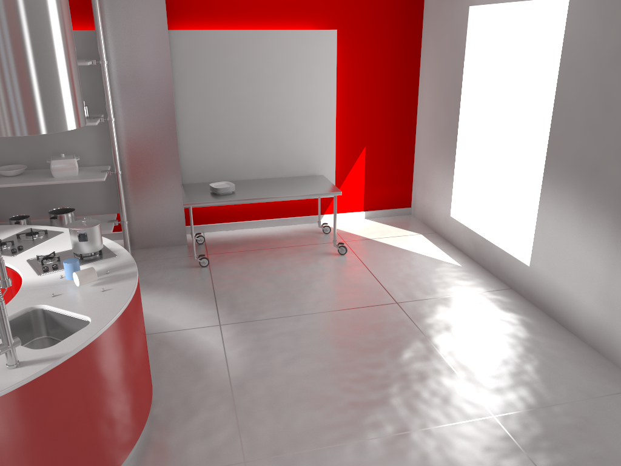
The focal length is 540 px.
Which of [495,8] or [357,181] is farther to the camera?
[357,181]

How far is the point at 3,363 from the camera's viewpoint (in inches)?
88.3

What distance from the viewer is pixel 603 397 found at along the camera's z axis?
11.1 feet

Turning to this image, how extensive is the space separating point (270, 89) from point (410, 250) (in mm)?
2242

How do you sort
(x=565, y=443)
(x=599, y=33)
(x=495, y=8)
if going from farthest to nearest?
(x=495, y=8) > (x=599, y=33) > (x=565, y=443)

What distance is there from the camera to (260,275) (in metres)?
5.14

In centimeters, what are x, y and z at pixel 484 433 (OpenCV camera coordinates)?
(100, 115, 310)

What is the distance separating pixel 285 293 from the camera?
15.7 feet

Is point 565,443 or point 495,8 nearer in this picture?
point 565,443

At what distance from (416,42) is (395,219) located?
207cm

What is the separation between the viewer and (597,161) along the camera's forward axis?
3717 millimetres

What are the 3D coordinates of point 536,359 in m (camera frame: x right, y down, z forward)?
(1.59, 0.89, 3.79)

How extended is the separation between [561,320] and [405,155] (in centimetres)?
296

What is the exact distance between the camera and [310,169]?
6.01 meters

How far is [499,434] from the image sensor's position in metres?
3.09

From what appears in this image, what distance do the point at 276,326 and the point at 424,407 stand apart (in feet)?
4.52

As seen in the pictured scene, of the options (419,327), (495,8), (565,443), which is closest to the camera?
(565,443)

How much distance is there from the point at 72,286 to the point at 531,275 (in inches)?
140

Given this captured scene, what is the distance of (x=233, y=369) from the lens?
369cm

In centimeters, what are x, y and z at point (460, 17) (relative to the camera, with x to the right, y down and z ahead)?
(147, -212, 528)

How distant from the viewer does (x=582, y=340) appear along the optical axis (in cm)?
402

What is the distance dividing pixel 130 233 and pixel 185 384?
103 inches

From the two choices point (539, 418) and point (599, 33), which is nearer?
point (539, 418)
